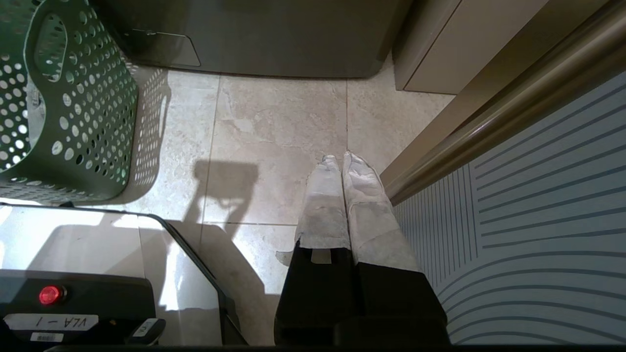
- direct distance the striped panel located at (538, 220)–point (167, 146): 75.7 cm
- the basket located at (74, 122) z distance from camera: 50.7 cm
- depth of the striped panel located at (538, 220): 23.3 cm
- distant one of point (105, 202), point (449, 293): point (105, 202)
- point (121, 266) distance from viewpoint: 45.4 cm
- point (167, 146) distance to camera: 76.5 cm
